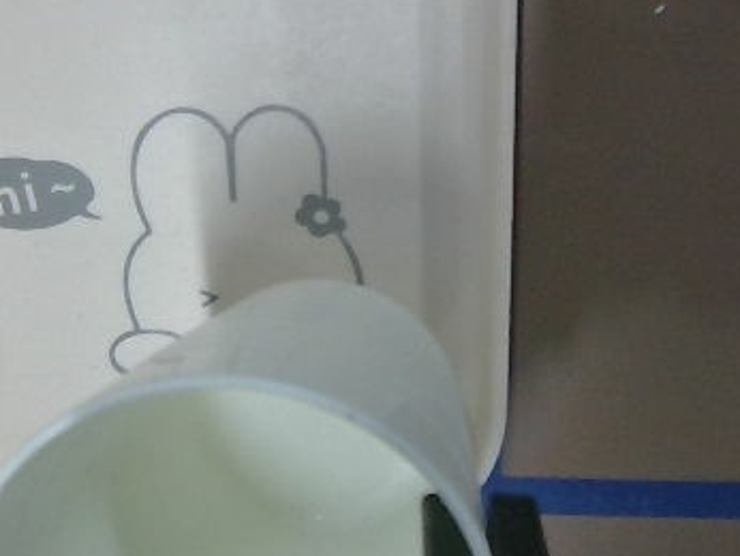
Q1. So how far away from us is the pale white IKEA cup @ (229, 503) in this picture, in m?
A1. 0.210 m

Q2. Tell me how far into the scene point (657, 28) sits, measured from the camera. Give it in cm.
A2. 19.5 cm

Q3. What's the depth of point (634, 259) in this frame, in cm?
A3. 21.4 cm

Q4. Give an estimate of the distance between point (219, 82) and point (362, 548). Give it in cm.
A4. 10.0 cm

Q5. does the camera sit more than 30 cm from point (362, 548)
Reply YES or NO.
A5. NO

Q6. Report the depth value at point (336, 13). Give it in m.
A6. 0.198 m

